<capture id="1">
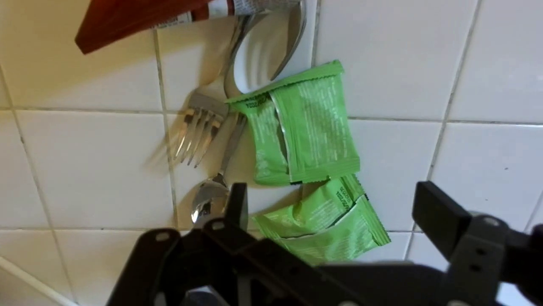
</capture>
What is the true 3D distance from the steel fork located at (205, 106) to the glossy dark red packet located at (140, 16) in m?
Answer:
Approx. 0.09 metres
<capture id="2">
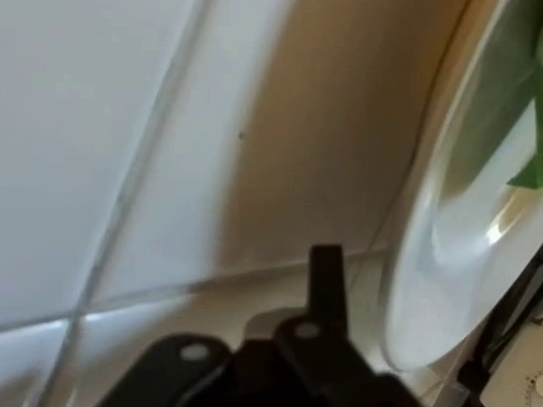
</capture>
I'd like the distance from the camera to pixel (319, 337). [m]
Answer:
Approx. 0.12 metres
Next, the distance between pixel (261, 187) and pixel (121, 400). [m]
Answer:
Approx. 0.06 metres
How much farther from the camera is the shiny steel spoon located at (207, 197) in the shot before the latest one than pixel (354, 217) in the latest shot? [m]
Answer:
0.06 metres
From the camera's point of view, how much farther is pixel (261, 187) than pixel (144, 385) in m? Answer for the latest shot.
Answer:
Approx. 0.04 metres
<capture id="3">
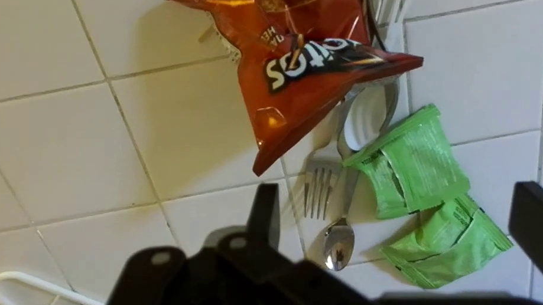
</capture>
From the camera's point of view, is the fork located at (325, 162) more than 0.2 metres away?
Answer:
Yes
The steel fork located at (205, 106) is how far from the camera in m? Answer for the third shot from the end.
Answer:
Approx. 0.23 metres
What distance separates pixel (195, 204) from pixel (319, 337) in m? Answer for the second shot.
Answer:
Approx. 0.03 metres
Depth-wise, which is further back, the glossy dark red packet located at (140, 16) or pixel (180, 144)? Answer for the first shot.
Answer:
Pixel (180, 144)
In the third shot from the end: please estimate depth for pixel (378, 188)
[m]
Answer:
Approx. 0.28 metres
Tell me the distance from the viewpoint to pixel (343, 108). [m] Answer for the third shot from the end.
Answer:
Approx. 0.23 metres
